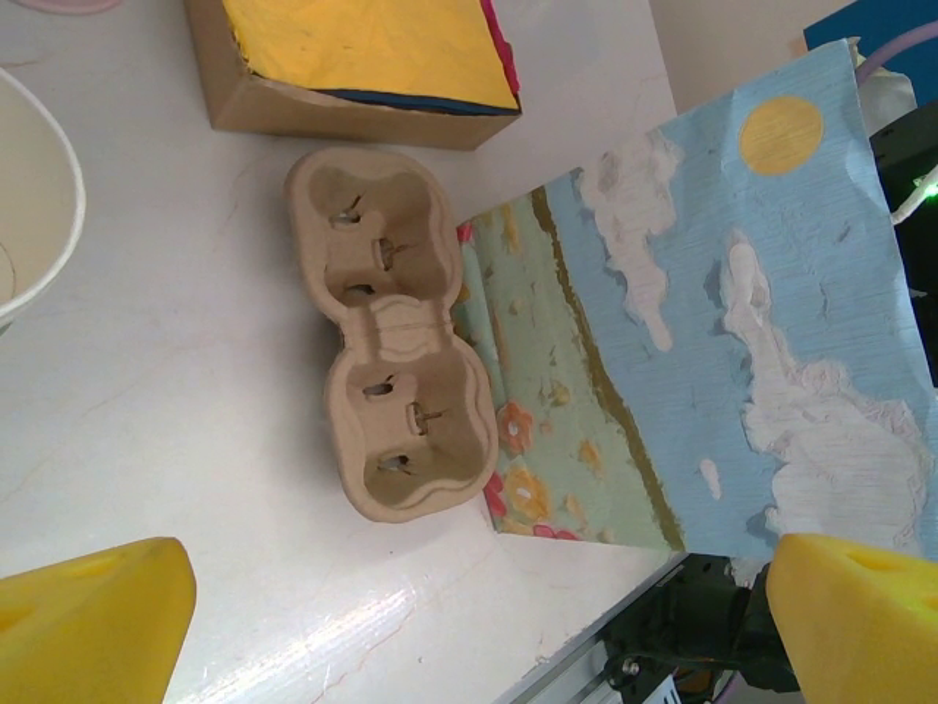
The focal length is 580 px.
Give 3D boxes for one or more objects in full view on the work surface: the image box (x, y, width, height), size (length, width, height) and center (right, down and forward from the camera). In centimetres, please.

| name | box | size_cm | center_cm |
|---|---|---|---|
| brown cardboard cup holder | [286, 148, 212, 374] | [20.6, 10.1, 5.2] | [-5.4, -1.0, 34.5] |

